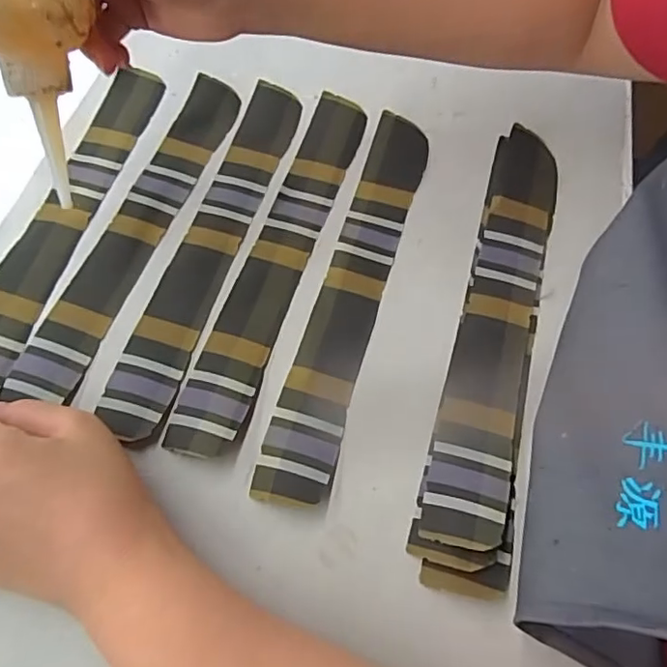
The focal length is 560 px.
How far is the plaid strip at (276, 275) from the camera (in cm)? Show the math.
Opposite edges: (358, 106), (191, 453)
Actual size: about 22.8 cm
Apparent size = sqrt((358 - 191)^2 + (453 - 106)^2) = 385 px
Distance from the camera = focal length * actual size / apparent size = 560 * 22.8 / 385 = 33.2 cm
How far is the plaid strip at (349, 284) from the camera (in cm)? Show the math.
Opposite edges: (404, 119), (284, 507)
Actual size: about 23.3 cm
Apparent size = sqrt((404 - 284)^2 + (507 - 119)^2) = 406 px
Distance from the camera = focal length * actual size / apparent size = 560 * 23.3 / 406 = 32.1 cm
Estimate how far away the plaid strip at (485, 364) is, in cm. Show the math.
Opposite edges: (536, 135), (455, 548)
Actual size: about 23.3 cm
Apparent size = sqrt((536 - 455)^2 + (548 - 135)^2) = 421 px
Distance from the camera = focal length * actual size / apparent size = 560 * 23.3 / 421 = 31.0 cm
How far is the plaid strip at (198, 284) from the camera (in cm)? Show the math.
Opposite edges: (289, 92), (118, 437)
Actual size: about 23.3 cm
Apparent size = sqrt((289 - 118)^2 + (437 - 92)^2) = 385 px
Distance from the camera = focal length * actual size / apparent size = 560 * 23.3 / 385 = 33.9 cm
